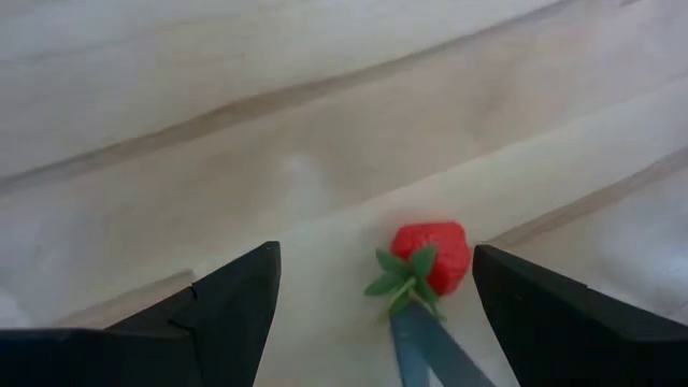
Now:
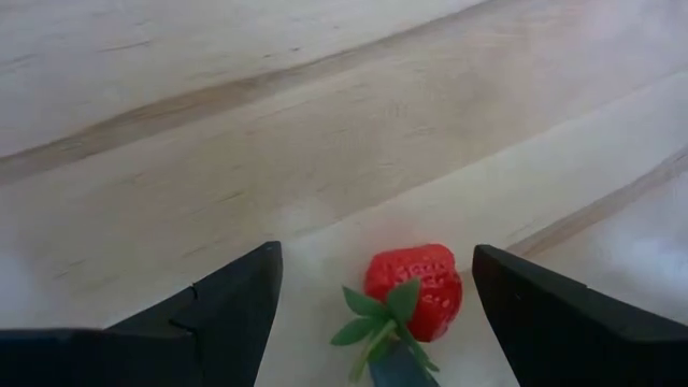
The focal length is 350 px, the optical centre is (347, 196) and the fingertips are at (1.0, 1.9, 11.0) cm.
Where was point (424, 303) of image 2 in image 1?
[439, 264]
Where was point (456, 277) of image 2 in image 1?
[466, 246]
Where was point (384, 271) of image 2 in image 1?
[408, 238]
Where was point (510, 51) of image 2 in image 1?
[518, 63]
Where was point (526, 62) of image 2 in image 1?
[533, 72]
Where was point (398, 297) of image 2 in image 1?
[419, 258]
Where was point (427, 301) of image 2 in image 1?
[442, 262]
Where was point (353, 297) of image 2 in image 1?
[382, 257]
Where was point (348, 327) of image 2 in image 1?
[379, 281]
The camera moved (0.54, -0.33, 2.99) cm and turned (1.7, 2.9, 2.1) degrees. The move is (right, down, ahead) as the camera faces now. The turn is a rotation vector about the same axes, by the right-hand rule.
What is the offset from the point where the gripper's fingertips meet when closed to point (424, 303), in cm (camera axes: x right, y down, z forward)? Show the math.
In image 1: (439, 264)
Lens distortion: small
With the camera's turn undone = (439, 264) rotated by (-1.7, -2.9, -2.1) degrees = (423, 271)
Disparity in y = 271 - 303 = -32 px
Pixels from centre = 271 - 196 = 75 px
Depth = (focal length * move down - pixels from centre * move ahead) / disparity = (350 * (-0.33) - 75 * 2.99) / (-32) = (-115.5 - 224.25) / (-32) = -339.75 / (-32) = 10.6 cm
Right of the camera = (x - centre x) * depth / focal length = (424 - 347) * 10.6 / 350 = 2.3 cm
Down from the camera = (y - centre y) * depth / focal length = (303 - 196) * 10.6 / 350 = 3.2 cm
Offset = (right, down, depth) - fingertips = (2.3, 3.2, 10.6) - (1.0, 1.9, 11.0) = (1.3, 1.3, -0.4) cm
If I closed now, would that point be between the fingertips? maybe
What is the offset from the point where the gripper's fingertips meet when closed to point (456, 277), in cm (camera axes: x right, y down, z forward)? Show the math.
In image 1: (466, 246)
Lens distortion: small
With the camera's turn undone = (466, 246) rotated by (-1.7, -2.9, -2.1) degrees = (449, 252)
Disparity in y = 252 - 277 = -25 px
Pixels from centre = 252 - 196 = 56 px
Depth = (focal length * move down - pixels from centre * move ahead) / disparity = (350 * (-0.33) - 56 * 2.99) / (-25) = (-115.5 - 167.44) / (-25) = -282.94 / (-25) = 11.3 cm
Right of the camera = (x - centre x) * depth / focal length = (456 - 347) * 11.3 / 350 = 3.5 cm
Down from the camera = (y - centre y) * depth / focal length = (277 - 196) * 11.3 / 350 = 2.6 cm
Offset = (right, down, depth) - fingertips = (3.5, 2.6, 11.3) - (1.0, 1.9, 11.0) = (2.5, 0.7, 0.3) cm
If I closed now, would that point be between the fingertips? maybe
